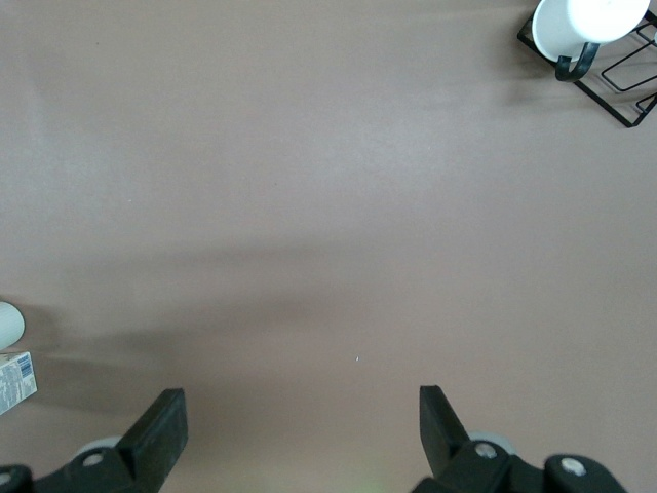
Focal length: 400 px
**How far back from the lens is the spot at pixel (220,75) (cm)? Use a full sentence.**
The distance between the lens and the spot at pixel (220,75) is 59.1 centimetres.

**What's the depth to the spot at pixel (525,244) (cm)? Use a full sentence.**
The spot at pixel (525,244) appears at a camera distance of 62.7 centimetres.

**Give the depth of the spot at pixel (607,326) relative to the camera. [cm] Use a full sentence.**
Relative to the camera, the spot at pixel (607,326) sits at a depth of 64.6 centimetres.

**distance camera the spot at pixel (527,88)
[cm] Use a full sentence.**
The spot at pixel (527,88) sits 59.1 centimetres from the camera.

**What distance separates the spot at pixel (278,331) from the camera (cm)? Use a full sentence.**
The spot at pixel (278,331) lies at roughly 65.2 centimetres from the camera.

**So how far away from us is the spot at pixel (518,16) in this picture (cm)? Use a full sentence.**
Looking through the camera, the spot at pixel (518,16) is about 57.5 centimetres away.

